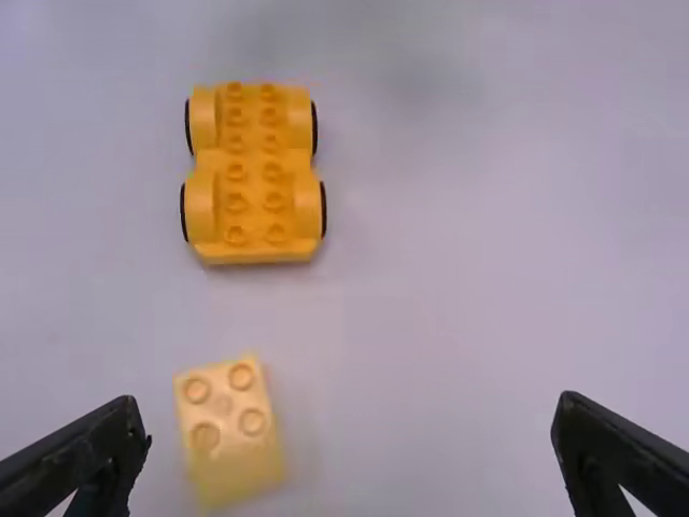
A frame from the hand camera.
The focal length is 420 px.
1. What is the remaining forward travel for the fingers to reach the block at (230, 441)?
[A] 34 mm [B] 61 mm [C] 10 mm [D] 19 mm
A
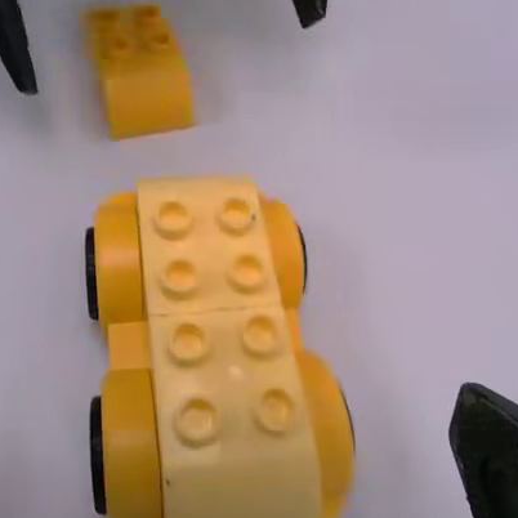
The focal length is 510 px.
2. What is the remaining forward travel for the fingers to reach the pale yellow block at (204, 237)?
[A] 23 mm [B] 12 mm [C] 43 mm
C
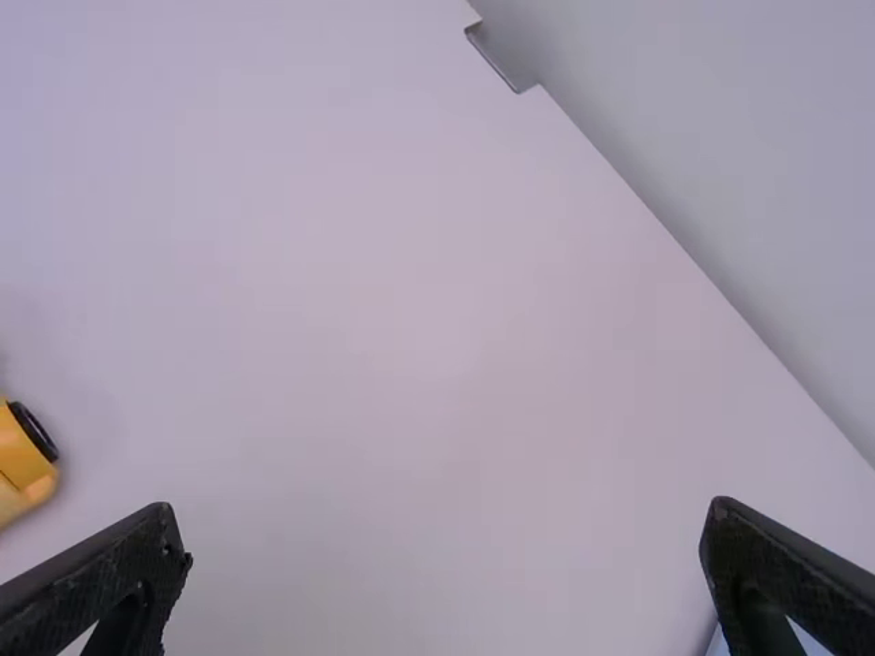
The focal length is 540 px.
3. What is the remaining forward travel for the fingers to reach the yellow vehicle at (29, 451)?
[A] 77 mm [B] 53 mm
A
